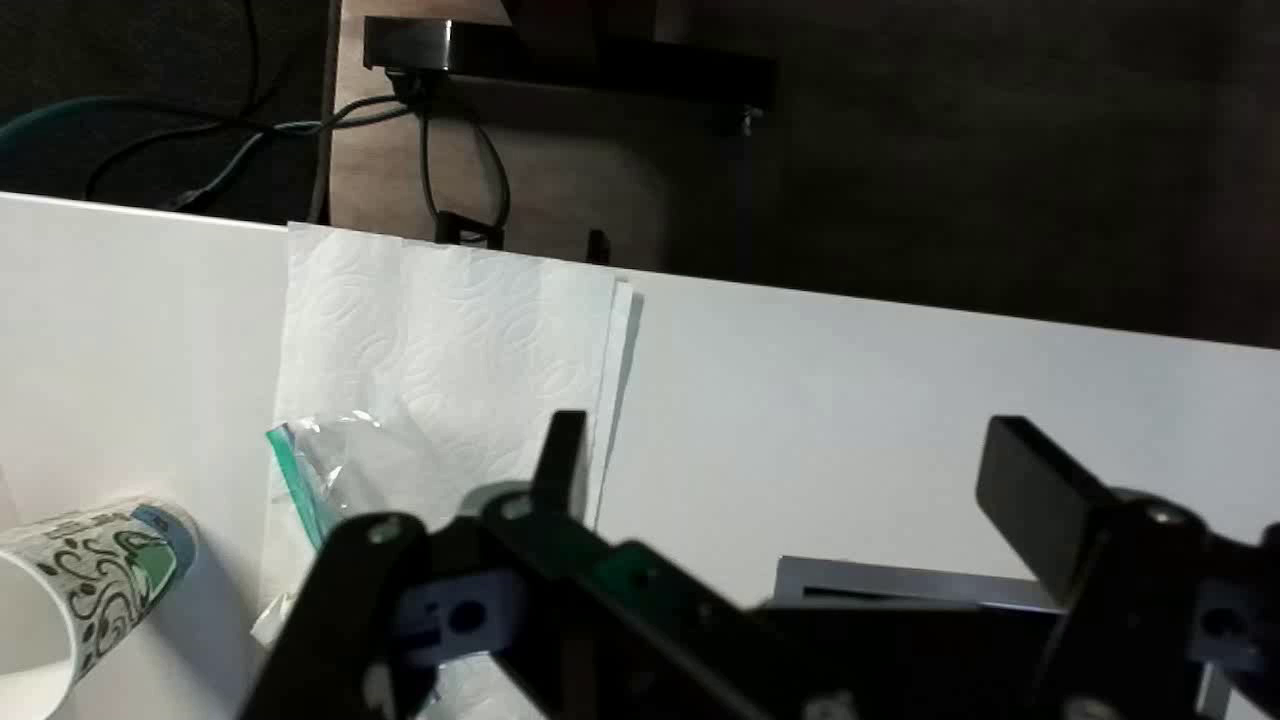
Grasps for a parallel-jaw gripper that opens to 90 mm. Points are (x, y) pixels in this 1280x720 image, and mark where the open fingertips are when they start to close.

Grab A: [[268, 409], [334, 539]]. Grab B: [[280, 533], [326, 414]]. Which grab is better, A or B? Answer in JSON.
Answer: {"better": "A", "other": "slips"}

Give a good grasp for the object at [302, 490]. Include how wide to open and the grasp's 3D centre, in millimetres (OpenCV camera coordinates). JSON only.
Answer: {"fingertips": [[275, 486], [334, 462]], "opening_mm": 36, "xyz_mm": [-193, 63, 415]}

